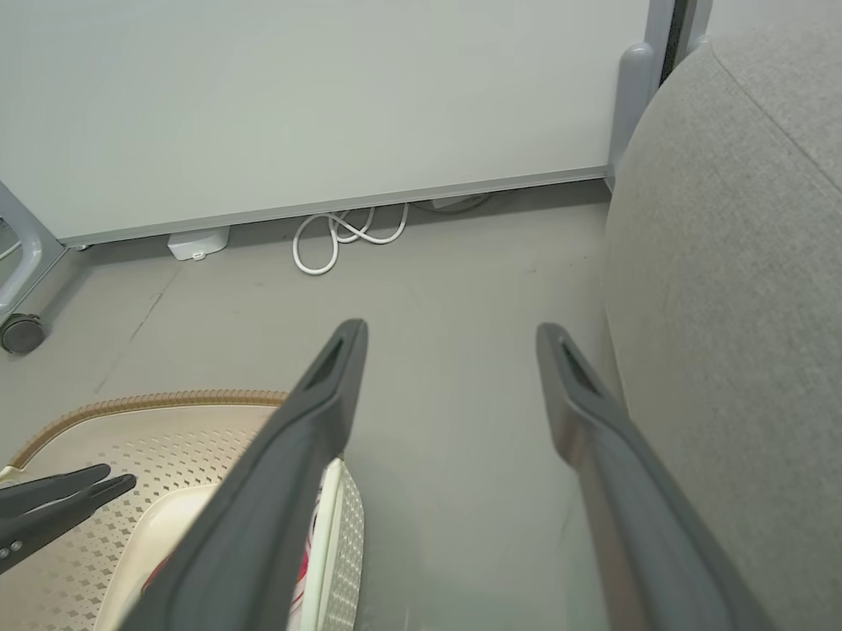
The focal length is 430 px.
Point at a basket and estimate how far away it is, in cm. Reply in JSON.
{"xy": [160, 401], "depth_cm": 35.6}
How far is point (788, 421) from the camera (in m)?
0.147
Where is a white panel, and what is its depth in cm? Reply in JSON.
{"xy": [291, 105], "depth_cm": 55.6}
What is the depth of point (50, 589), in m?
0.341
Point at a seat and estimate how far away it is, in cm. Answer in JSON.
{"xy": [817, 308], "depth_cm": 14.6}
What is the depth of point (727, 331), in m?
0.187
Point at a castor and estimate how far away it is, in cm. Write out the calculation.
Position in the image: (20, 333)
Opposite edges: (5, 349), (38, 317)
Span in the image = √((38 − 5)² + (349 − 317)²) = 46 px
True span ≈ 6.5 cm
Distance = focal length × true span ÷ span in the image = 430 × 6.5 ÷ 46 = 60.8 cm
